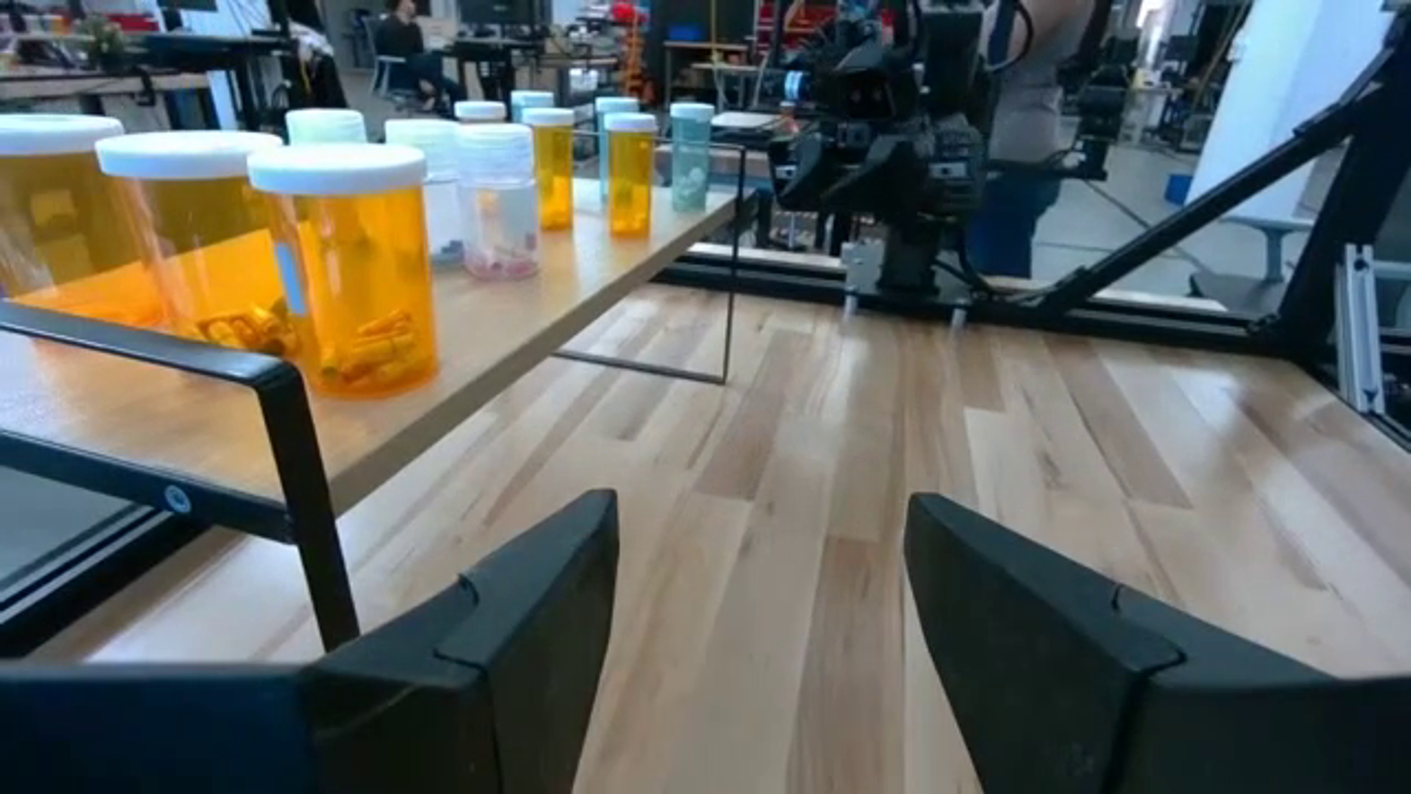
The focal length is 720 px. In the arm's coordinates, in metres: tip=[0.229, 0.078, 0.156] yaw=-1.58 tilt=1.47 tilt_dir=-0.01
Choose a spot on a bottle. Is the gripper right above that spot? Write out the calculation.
Bottle: at (497, 186)
Spot straight below the gripper: below the image
Gap right in the image: about -0.095 m
Gap up in the image: about 0.194 m
Image right, in the arm's axes = (cos(yaw), sin(yaw)) = (cos(-1.58), sin(-1.58)) = (-0.009, -1.000)
Image up, in the arm's axes = (-sin(yaw), cos(yaw)) = (1.000, -0.009)
Move = gap right * image right + gap up * image up = -0.095 * (-0.009, -1.000) + 0.194 * (1.000, -0.009) = (0.195, 0.093) m
New position = tip + move = (0.229, 0.078) + (0.195, 0.093) = (0.424, 0.171) m
Length of the move = sqrt(0.195^2 + 0.093^2) = 0.216 m
Lined up (within 0.02 m)? 0.216 >= 0.02, so no
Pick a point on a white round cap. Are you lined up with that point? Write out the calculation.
White round cap: at (67, 131)
Spot straight below the gripper: below the image
Gap right in the image: about -0.206 m
Gap up in the image: about 0.134 m
Image right, in the arm's axes = (cos(yaw), sin(yaw)) = (cos(-1.58), sin(-1.58)) = (-0.009, -1.000)
Image up, in the arm's axes = (-sin(yaw), cos(yaw)) = (1.000, -0.009)
Move = gap right * image right + gap up * image up = -0.206 * (-0.009, -1.000) + 0.134 * (1.000, -0.009) = (0.136, 0.205) m
New position = tip + move = (0.229, 0.078) + (0.136, 0.205) = (0.365, 0.283) m
Length of the move = sqrt(0.136^2 + 0.205^2) = 0.246 m
Lined up (within 0.02 m)? 0.246 >= 0.02, so no
